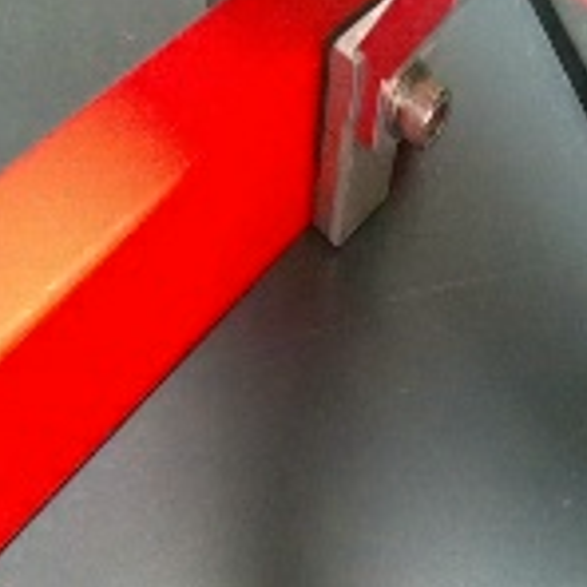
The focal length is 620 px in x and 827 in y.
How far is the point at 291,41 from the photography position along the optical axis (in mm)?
118

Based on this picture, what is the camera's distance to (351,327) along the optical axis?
134 millimetres

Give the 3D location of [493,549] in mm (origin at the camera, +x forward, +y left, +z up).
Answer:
(115, -36, -35)

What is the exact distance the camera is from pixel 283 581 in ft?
0.364

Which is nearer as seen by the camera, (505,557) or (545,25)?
(505,557)

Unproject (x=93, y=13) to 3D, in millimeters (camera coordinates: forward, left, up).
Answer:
(176, 58, 61)

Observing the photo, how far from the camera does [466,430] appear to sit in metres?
0.125

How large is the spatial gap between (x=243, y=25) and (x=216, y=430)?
0.060 meters

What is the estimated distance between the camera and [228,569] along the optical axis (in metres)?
0.111

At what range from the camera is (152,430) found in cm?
12.2

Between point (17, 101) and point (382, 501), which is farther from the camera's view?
point (17, 101)

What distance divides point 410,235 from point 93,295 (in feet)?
0.247

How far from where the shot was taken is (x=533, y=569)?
114mm

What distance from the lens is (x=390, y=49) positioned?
11.4cm

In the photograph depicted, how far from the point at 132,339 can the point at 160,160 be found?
26 millimetres

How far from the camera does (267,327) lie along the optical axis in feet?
0.437

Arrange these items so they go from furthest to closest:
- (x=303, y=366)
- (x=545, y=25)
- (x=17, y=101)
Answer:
(x=545, y=25) → (x=17, y=101) → (x=303, y=366)

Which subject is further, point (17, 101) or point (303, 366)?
point (17, 101)

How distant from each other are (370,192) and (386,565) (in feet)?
0.201

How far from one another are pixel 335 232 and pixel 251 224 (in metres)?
0.021

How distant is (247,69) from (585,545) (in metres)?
0.091

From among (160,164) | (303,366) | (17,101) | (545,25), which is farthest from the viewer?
(545,25)

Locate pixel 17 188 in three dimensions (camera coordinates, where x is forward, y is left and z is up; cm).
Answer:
(10.3, 4.7, 1.3)
